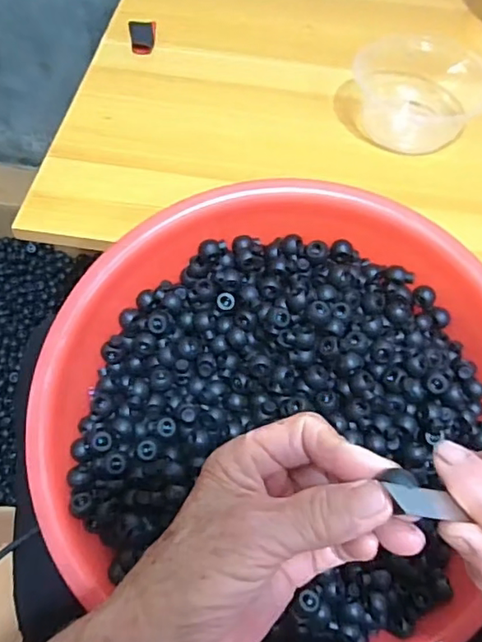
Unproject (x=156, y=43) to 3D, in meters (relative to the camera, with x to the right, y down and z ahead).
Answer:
(-0.097, -0.319, 0.647)

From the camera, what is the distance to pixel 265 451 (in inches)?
9.91

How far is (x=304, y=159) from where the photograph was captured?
1.942 feet

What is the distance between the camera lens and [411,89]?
0.594 m

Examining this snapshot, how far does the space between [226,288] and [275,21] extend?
44.0 cm

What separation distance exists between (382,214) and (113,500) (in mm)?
288

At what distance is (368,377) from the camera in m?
0.410

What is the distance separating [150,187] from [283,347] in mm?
218

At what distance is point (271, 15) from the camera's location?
2.326ft

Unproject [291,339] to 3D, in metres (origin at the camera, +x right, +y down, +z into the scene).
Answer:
(0.038, 0.014, 0.418)

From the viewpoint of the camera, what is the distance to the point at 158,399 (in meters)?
0.411

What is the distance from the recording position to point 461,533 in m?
0.211

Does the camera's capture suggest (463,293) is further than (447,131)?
No

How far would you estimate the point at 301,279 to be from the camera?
436mm

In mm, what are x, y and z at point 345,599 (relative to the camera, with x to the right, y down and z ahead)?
(73, 195, 387)

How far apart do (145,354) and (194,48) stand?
0.413 m

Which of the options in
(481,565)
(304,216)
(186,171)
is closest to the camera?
(481,565)

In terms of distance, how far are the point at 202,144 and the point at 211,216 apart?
0.617 feet

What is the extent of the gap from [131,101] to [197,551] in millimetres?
503

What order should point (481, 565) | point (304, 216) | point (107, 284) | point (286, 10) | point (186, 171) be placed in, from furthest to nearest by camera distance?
point (286, 10) > point (186, 171) > point (304, 216) > point (107, 284) > point (481, 565)

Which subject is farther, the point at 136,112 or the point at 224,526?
the point at 136,112

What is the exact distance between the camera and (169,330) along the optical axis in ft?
1.409

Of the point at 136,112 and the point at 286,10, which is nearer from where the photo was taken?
the point at 136,112
